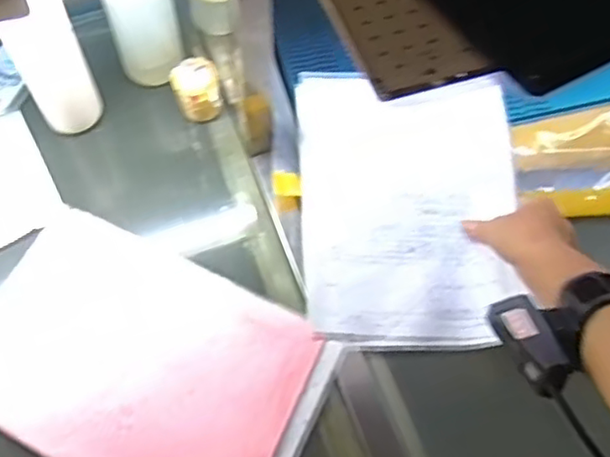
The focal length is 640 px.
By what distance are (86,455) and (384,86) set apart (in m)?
0.413

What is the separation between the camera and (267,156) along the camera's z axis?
690 mm

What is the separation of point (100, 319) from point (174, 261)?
0.093m

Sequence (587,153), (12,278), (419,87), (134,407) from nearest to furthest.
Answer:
(419,87) < (134,407) < (12,278) < (587,153)

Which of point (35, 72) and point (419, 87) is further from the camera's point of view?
point (35, 72)

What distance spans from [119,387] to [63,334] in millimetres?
81

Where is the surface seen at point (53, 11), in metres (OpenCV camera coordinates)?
(-0.247, -0.213, 0.592)

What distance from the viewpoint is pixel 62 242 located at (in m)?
0.656

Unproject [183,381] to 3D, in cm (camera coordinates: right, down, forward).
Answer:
(-11.3, 13.9, 59.2)

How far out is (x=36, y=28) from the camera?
23.42 inches

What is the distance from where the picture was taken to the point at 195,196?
69.8 cm

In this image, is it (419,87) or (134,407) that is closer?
(419,87)

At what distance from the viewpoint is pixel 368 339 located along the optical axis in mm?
616

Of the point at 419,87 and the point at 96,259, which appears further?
the point at 96,259

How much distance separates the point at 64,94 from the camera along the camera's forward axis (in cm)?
65.5

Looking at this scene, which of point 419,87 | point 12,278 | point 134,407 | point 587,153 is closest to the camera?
point 419,87

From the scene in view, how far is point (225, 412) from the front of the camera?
0.581 meters

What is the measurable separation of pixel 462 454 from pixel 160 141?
52.7cm

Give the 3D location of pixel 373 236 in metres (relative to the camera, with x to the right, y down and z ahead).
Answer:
(0.066, 0.006, 0.663)

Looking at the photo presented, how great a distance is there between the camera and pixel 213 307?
623 millimetres

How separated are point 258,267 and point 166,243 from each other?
0.099m

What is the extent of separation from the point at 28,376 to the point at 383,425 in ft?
1.072

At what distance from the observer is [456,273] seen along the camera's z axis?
0.652m
